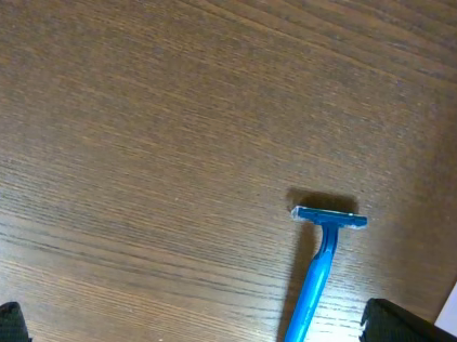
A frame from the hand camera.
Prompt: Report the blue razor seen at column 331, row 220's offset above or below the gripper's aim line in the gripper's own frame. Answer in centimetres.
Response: Down: 3.0 cm.

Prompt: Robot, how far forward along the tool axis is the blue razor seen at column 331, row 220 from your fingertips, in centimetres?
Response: About 10.7 cm.

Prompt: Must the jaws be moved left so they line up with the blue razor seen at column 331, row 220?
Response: No

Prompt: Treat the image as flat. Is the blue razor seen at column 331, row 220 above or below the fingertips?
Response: Above.

